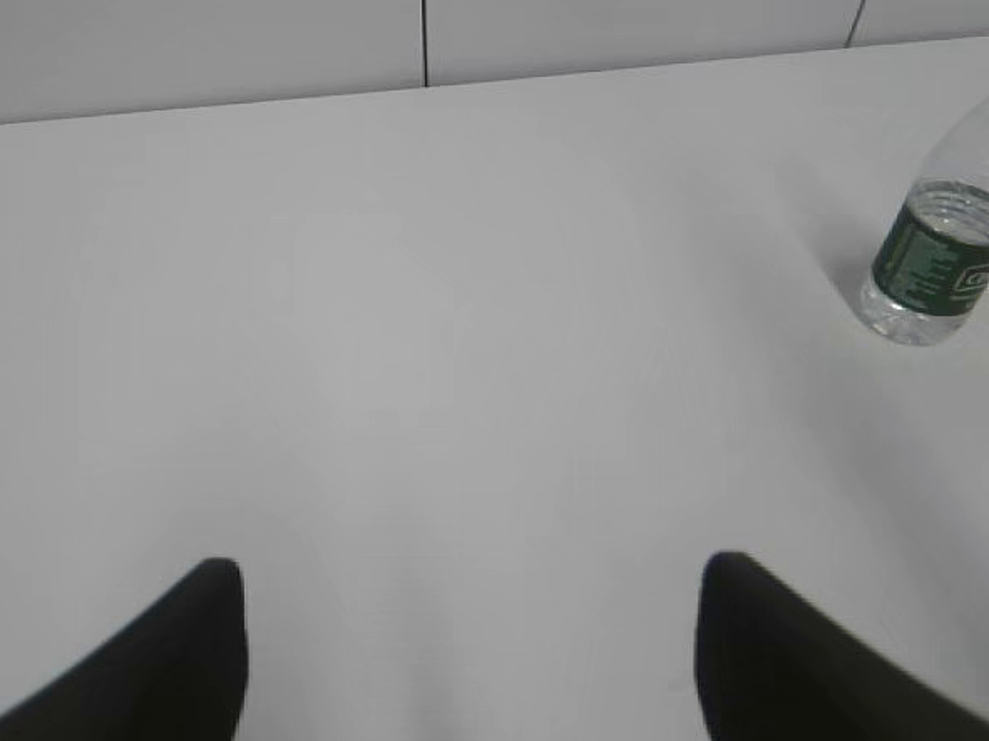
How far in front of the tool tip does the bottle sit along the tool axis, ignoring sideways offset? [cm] About 35.1 centimeters
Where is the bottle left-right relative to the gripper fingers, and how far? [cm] Right 25.8 centimeters
